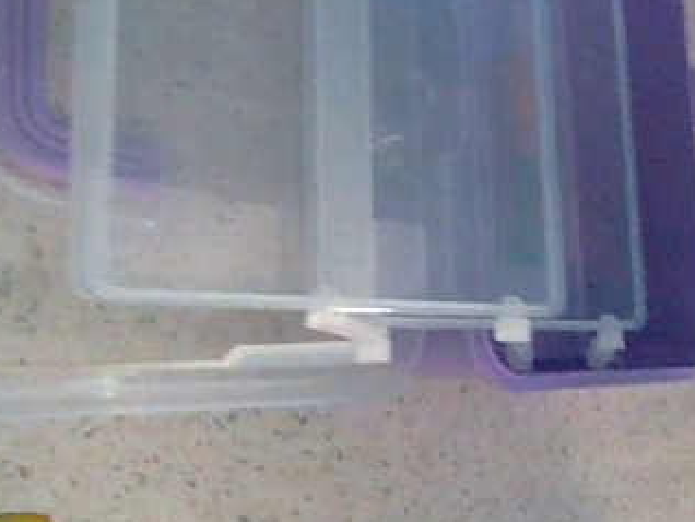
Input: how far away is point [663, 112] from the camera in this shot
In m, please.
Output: Seen from the camera, point [663, 112] lies at a depth of 0.398 m.
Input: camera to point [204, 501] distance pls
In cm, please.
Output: Relative to the camera, point [204, 501] sits at a depth of 29.7 cm.
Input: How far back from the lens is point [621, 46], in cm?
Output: Point [621, 46] has a depth from the camera of 31.0 cm.
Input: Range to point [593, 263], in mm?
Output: Relative to the camera, point [593, 263] sits at a depth of 293 mm.
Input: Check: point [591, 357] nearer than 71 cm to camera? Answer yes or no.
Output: yes
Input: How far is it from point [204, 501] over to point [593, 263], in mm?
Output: A string stretched from point [204, 501] to point [593, 263] would measure 156 mm.
